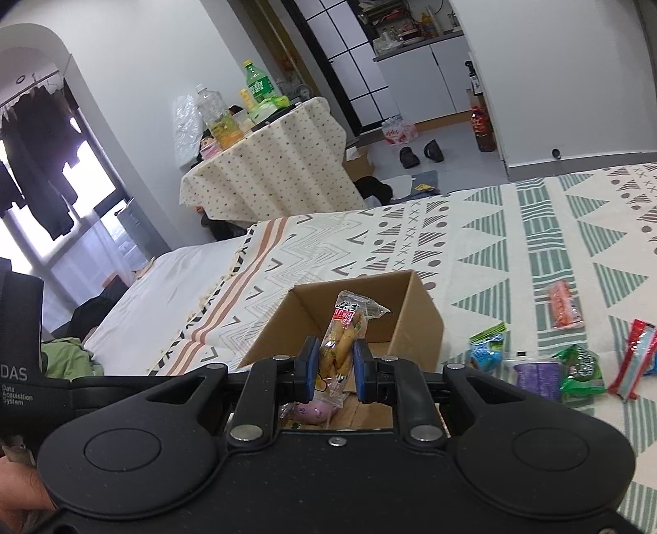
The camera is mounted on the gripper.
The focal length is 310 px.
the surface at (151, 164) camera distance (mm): 1382
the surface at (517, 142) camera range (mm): 1169
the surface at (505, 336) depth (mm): 273
